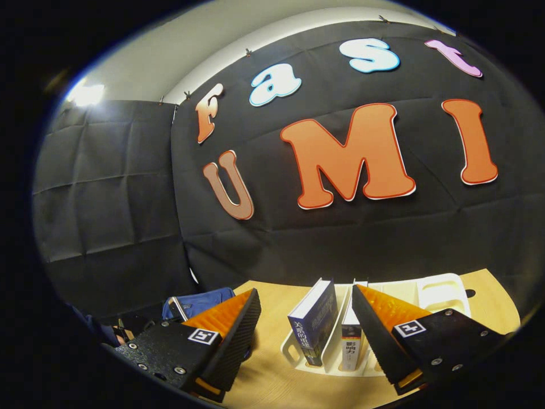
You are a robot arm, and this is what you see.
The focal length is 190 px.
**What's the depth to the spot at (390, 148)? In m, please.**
0.384 m

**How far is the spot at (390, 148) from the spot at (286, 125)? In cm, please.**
33.2 cm

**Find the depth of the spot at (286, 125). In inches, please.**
21.4 in

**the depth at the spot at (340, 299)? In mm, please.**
365 mm

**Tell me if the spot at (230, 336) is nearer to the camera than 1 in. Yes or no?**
No

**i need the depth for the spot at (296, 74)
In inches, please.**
19.0 in

